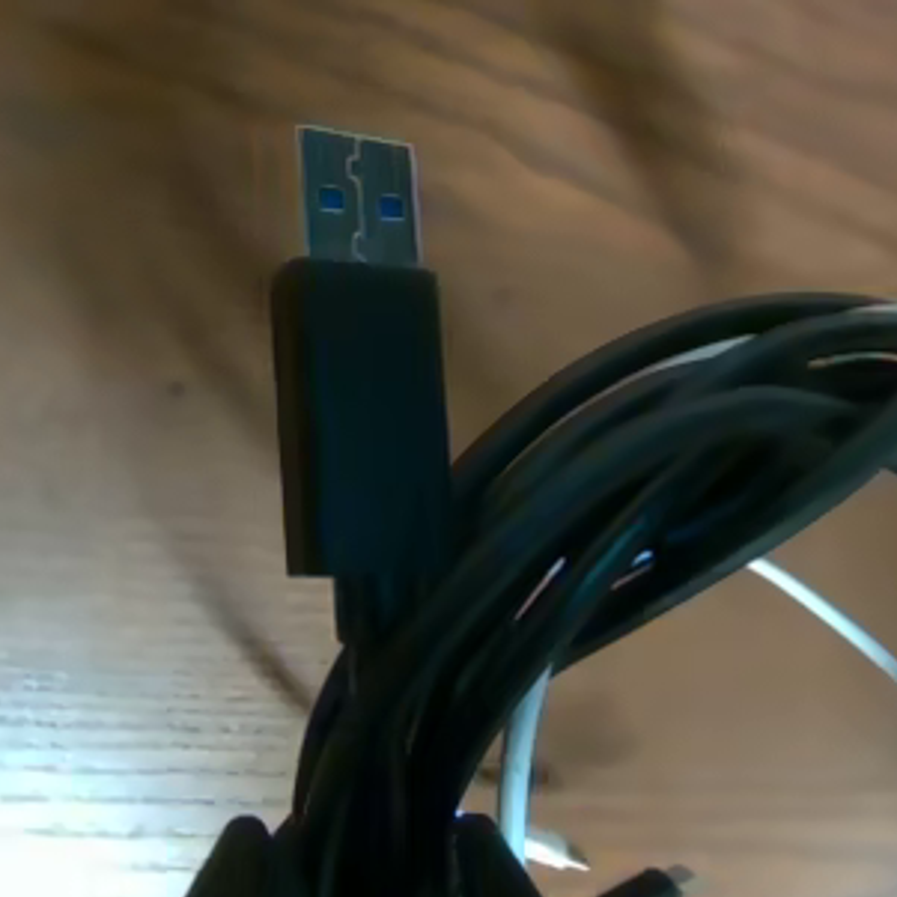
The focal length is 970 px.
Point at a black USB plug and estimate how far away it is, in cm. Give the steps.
Position in the image: (353, 296)
Edges: (345, 135), (376, 635)
Size in pixels = sqrt((376 - 345)^2 + (635 - 135)^2) = 501 px
True size ≈ 5.2 cm
Depth = focal length * true size / size in pixels = 970 * 5.2 / 501 = 10.1 cm
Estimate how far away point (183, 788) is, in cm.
23.2
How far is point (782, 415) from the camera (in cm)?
9.9
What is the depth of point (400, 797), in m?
0.090
